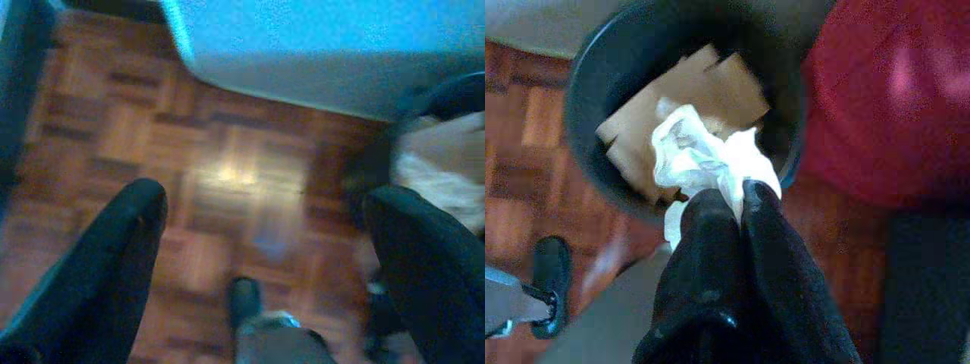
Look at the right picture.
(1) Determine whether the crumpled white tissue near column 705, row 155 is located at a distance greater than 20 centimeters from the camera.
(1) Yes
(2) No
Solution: 2
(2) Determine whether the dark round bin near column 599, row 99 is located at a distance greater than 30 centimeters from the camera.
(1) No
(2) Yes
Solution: 2
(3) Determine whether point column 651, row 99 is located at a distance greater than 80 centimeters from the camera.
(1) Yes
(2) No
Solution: 2
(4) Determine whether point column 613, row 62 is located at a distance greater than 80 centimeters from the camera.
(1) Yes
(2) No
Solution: 2
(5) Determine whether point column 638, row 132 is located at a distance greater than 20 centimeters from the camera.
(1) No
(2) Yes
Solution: 2
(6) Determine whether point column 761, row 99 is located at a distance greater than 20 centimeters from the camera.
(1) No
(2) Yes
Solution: 2
